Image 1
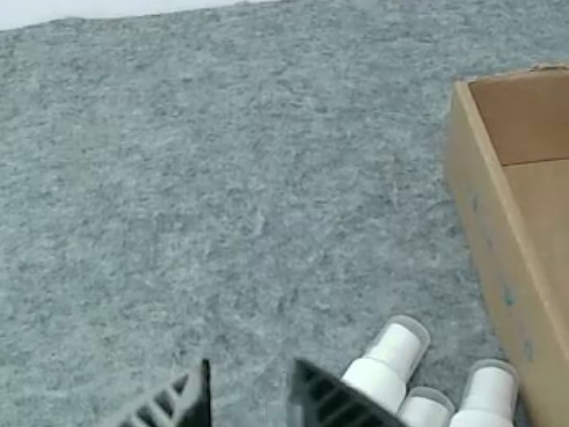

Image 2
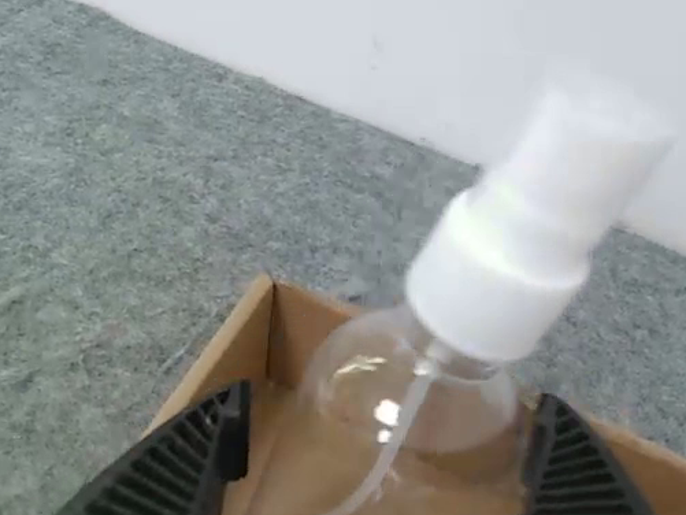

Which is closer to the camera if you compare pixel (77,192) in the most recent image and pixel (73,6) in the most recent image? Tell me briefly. Going with pixel (77,192) in the most recent image.
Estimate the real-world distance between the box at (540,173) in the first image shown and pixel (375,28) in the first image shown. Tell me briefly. 15.4 centimeters
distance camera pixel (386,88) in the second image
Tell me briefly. About 30.3 centimeters.
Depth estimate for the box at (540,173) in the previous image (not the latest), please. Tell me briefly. 37.7 centimeters or so.
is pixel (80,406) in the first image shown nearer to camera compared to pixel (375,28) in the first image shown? yes
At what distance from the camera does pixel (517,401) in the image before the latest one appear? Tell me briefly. Around 28.7 centimeters.
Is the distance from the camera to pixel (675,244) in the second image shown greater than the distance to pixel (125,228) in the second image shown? yes
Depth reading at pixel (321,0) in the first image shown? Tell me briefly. 49.4 centimeters from the camera.
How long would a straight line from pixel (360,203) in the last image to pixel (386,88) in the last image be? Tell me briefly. Roughly 6.5 centimeters in a straight line.
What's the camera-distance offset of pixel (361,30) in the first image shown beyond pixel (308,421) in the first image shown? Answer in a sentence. Pixel (361,30) in the first image shown is farther by 35.9 centimeters.
